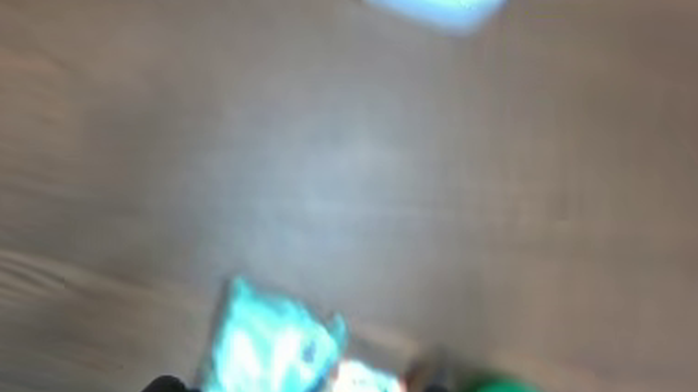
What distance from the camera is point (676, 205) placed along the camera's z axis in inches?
19.00

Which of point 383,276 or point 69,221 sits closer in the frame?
point 69,221

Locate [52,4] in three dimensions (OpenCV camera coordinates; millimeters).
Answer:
(-189, -122, 367)

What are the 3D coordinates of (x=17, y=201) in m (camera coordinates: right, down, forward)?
(-0.207, 0.003, 0.356)

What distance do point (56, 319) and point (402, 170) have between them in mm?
248

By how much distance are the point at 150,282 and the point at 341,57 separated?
199 millimetres

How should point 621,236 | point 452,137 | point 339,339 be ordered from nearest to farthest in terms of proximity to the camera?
point 339,339 → point 452,137 → point 621,236

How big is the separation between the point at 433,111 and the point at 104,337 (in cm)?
27.0

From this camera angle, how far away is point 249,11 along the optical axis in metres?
0.40

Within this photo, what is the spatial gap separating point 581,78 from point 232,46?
0.26 meters

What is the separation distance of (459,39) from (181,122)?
8.16 inches

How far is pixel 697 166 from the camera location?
490 millimetres

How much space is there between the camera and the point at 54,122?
36.4cm

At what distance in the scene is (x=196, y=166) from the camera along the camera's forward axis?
386mm

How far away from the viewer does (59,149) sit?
14.33 inches

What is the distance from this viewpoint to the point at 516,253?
0.44 m

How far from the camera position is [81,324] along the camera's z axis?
363 mm

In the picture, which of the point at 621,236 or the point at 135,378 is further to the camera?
the point at 621,236

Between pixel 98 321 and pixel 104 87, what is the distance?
0.490ft

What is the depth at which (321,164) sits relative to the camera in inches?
16.10

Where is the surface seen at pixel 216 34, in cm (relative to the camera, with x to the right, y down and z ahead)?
(-8.9, -10.8, 39.4)

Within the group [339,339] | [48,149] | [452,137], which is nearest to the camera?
[48,149]

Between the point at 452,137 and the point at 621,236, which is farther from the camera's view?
the point at 621,236
